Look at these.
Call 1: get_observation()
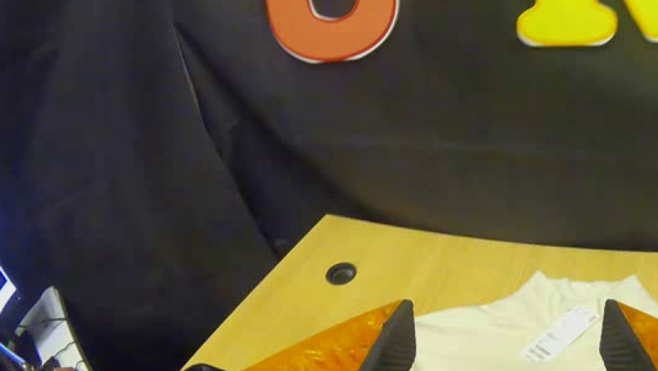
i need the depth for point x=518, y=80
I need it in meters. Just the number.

0.439

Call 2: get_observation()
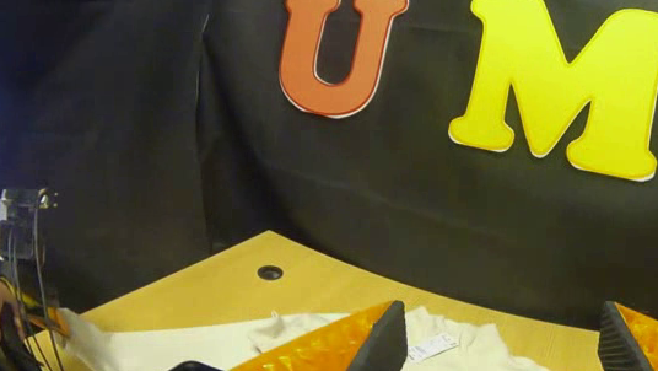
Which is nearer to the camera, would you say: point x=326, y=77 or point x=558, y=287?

point x=558, y=287

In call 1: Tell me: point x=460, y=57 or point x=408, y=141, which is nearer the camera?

point x=460, y=57

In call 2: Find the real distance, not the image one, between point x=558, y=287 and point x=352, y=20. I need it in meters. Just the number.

0.728

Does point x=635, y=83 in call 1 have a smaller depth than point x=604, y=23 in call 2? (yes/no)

Yes.

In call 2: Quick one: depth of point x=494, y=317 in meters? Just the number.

0.685

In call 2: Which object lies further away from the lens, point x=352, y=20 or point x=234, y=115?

point x=234, y=115

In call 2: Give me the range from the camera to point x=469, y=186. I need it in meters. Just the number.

0.678

